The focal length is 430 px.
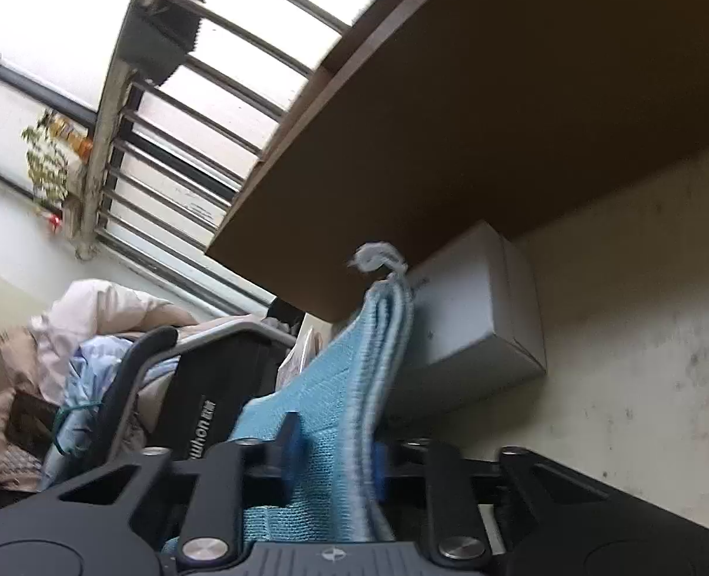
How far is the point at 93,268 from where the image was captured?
137.6cm

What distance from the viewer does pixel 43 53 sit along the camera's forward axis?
836 mm

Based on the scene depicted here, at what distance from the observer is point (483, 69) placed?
0.458ft

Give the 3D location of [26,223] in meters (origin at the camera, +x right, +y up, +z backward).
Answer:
(-1.196, 0.262, -1.276)

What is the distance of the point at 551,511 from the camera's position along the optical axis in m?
0.061

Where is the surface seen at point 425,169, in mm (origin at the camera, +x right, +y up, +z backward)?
(31, 53, -189)

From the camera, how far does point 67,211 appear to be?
3.838 ft

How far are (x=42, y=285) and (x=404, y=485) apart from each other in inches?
61.95

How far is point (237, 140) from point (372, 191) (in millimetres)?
768

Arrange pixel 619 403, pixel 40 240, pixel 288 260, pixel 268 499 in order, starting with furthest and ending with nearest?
pixel 40 240 > pixel 288 260 > pixel 619 403 > pixel 268 499

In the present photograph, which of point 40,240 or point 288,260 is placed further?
point 40,240

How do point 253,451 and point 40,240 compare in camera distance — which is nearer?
point 253,451

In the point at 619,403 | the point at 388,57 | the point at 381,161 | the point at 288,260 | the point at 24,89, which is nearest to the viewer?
the point at 619,403

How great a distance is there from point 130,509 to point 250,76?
860 mm

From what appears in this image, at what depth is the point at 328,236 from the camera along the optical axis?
24.7 centimetres

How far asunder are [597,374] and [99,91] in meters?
1.234

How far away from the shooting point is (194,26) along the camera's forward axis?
26.91 inches

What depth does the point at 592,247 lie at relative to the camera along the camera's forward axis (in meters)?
0.162

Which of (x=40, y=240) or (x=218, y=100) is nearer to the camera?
(x=218, y=100)

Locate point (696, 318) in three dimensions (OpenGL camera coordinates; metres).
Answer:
(0.109, -0.007, -0.108)

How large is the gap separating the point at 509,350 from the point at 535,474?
7.0cm

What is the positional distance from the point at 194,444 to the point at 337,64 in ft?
1.514

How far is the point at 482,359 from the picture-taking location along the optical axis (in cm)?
15.2
